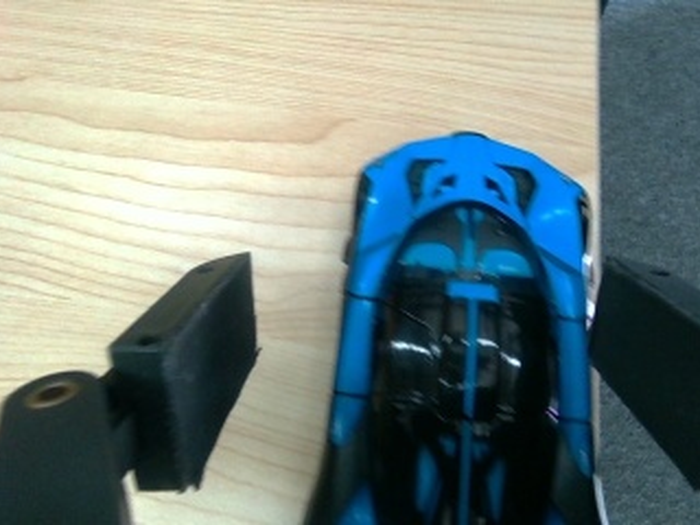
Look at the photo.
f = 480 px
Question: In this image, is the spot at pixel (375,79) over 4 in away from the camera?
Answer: yes

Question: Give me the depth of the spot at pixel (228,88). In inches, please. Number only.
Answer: 7.4

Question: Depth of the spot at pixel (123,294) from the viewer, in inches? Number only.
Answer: 6.2

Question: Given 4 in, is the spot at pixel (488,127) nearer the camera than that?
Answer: no

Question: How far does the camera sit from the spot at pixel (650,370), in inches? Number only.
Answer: 2.9

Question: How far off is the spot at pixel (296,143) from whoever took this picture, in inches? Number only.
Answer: 6.9

